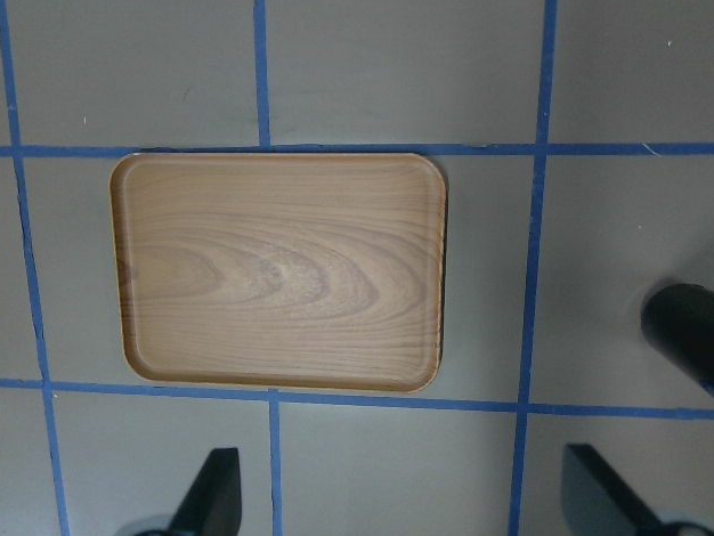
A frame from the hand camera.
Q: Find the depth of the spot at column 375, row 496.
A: 53.8 cm
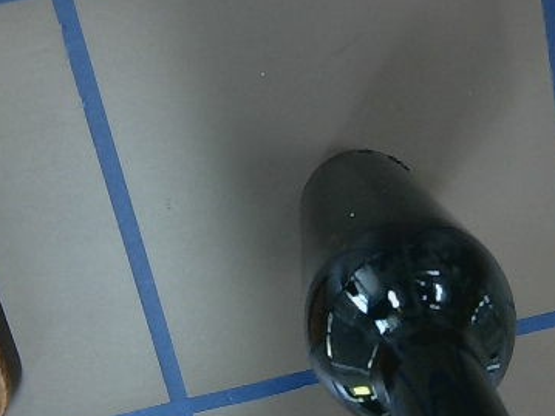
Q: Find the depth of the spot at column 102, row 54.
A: 36.5 cm
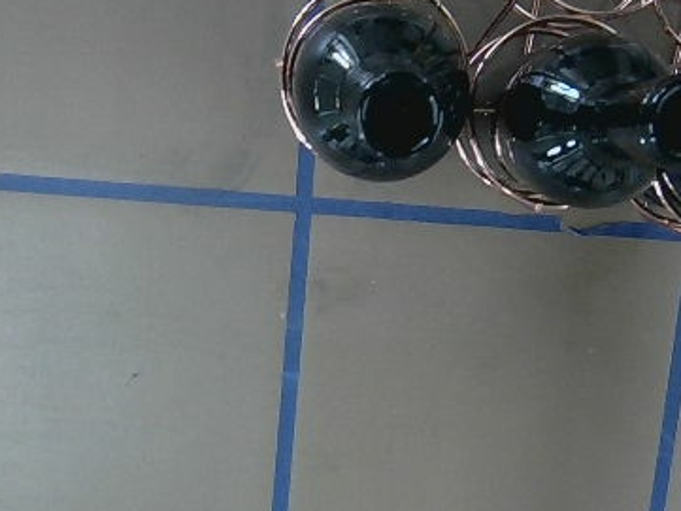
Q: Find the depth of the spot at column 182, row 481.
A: 53.7 cm
